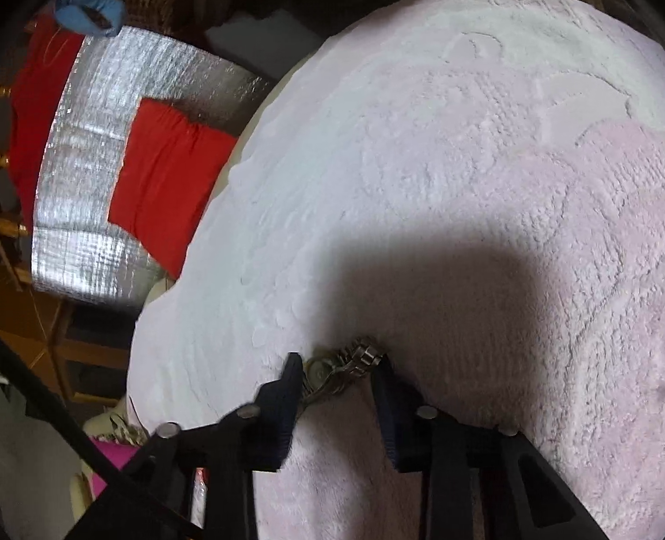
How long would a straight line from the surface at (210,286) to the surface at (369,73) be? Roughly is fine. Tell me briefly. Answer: The estimated distance from the surface at (369,73) to the surface at (210,286) is 25cm.
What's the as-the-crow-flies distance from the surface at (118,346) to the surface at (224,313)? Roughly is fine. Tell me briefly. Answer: From the surface at (118,346) to the surface at (224,313) it is 96cm.
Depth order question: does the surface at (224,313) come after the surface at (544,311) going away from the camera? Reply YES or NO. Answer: YES
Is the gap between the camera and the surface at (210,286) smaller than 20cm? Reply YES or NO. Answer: NO
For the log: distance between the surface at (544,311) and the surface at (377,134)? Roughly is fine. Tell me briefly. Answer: Between the surface at (544,311) and the surface at (377,134), the distance is 12cm.
